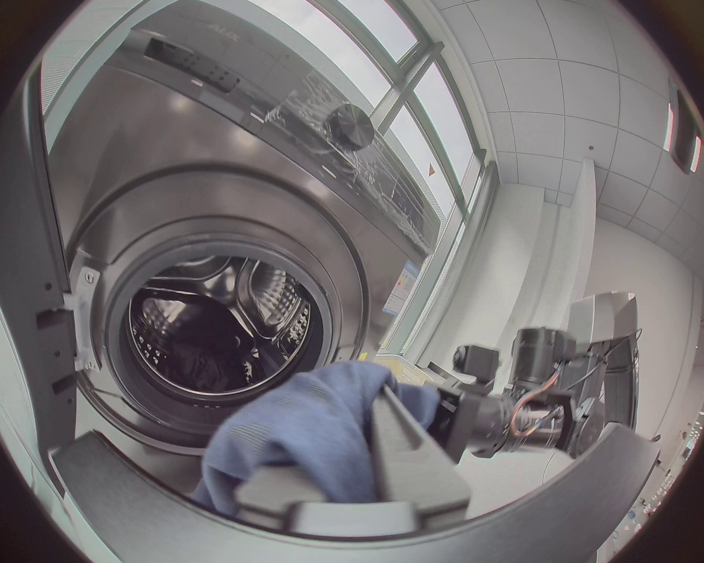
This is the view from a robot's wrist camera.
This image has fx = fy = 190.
What depth does the camera see pixel <236, 248> at in cm? -> 17.3cm
How far is it from pixel <236, 248> over to pixel <193, 168> in cm? -> 8.8cm
which is deeper pixel <469, 306> or pixel <193, 168> -> Pixel <469, 306>
